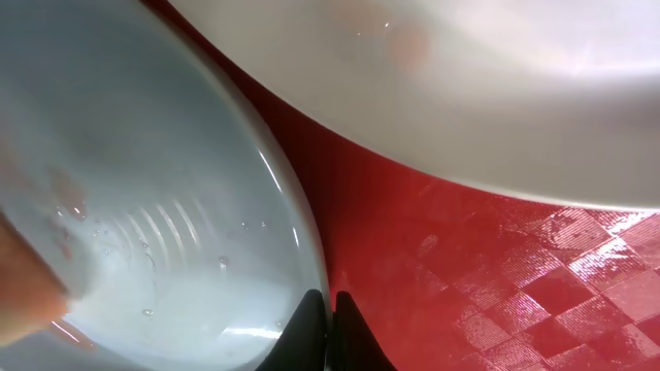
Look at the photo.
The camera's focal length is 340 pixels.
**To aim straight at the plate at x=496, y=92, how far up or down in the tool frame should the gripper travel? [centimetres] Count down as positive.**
-6.1

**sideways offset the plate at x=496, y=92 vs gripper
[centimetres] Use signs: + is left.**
-3.3

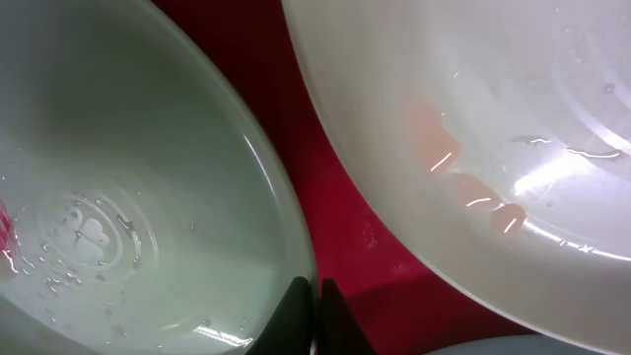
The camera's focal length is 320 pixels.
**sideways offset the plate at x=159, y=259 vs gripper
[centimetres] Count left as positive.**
5.8

